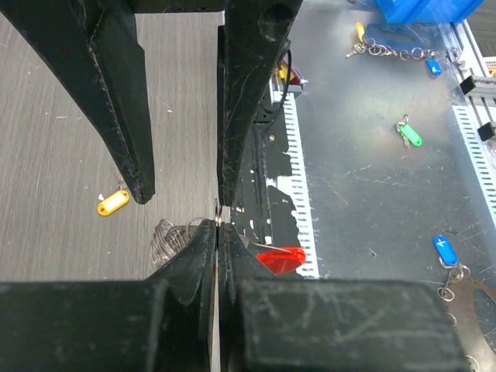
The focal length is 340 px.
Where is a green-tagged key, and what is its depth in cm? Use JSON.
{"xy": [411, 136], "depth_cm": 61.8}
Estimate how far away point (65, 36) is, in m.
0.086
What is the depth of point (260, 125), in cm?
58.0
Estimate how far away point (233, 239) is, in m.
0.116
